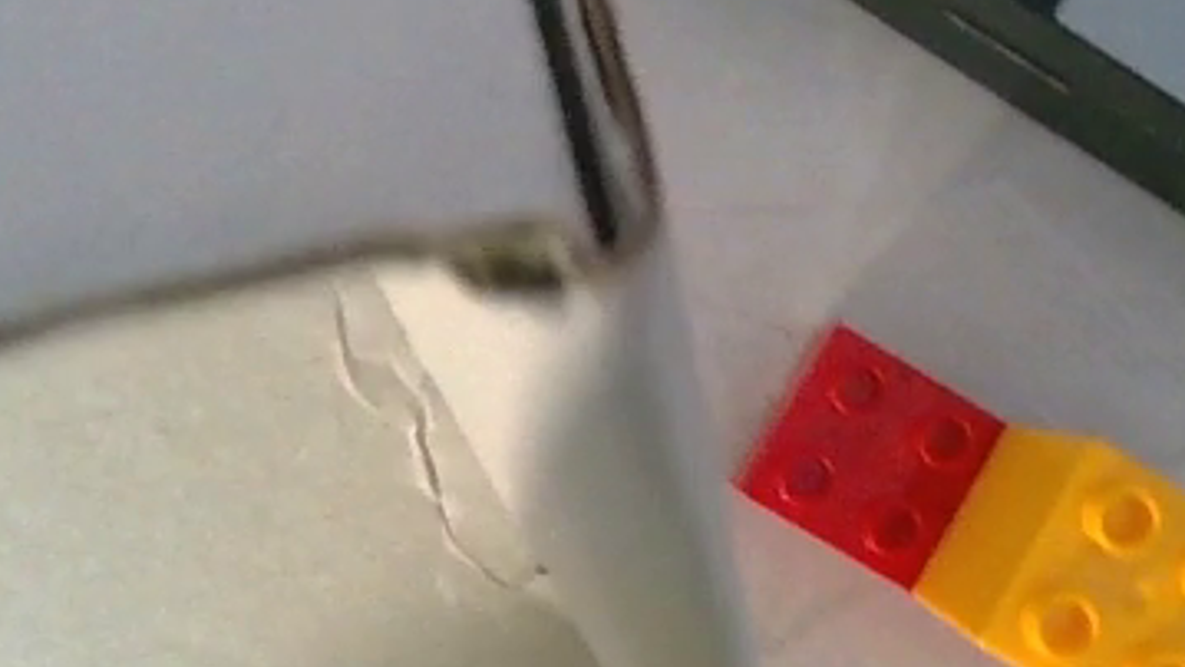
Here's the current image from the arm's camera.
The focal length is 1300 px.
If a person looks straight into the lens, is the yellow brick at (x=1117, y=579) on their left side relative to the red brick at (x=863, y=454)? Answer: yes
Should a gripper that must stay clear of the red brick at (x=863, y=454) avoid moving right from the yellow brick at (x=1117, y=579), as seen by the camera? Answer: no
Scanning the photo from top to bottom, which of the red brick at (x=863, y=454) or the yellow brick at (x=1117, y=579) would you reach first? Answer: the red brick
